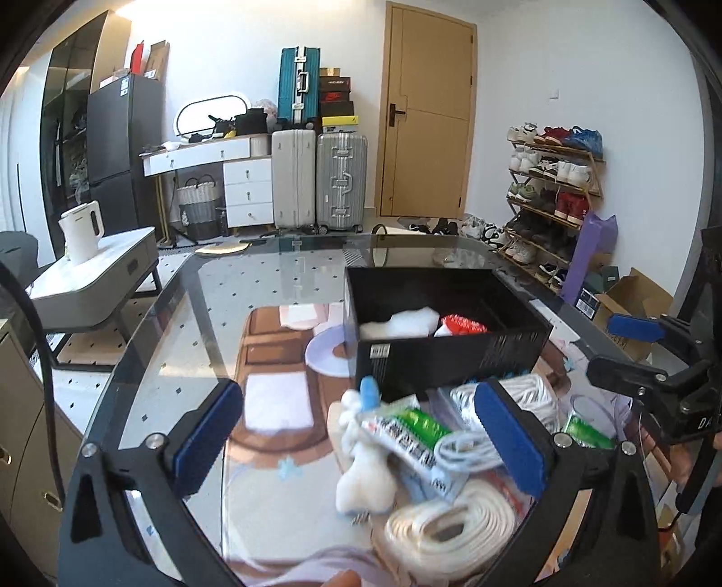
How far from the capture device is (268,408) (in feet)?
0.685

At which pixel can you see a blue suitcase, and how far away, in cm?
[297,83], 137.7 cm

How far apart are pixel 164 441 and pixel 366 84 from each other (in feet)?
8.289

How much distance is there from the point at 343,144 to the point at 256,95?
90.4 cm

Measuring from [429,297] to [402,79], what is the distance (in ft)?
7.963

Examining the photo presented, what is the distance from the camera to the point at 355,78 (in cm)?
174.9

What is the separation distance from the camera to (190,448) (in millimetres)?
61

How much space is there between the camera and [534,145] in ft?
4.157

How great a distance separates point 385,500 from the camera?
0.134m

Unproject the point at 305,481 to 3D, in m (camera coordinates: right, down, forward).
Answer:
(-0.037, 0.123, 0.157)

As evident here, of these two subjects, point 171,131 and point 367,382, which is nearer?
point 367,382

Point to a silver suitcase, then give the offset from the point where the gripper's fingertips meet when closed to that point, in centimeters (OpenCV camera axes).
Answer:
(341, 180), offset (-12.3, -84.2, 162.0)

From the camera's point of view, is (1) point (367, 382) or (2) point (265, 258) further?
(2) point (265, 258)

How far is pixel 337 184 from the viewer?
1762mm

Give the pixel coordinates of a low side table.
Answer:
[96, 276]

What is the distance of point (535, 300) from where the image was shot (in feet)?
1.292

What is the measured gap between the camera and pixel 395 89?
1848mm

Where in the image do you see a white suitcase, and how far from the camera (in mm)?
(292, 179), 1702 mm

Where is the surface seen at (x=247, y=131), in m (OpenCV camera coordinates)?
(-0.755, -1.136, 1.507)

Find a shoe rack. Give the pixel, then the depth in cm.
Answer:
[552, 190], 134.8 cm

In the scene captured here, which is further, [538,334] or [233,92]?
[233,92]

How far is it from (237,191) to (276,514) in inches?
76.76

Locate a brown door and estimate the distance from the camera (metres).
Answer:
(429,109), 1.982 metres
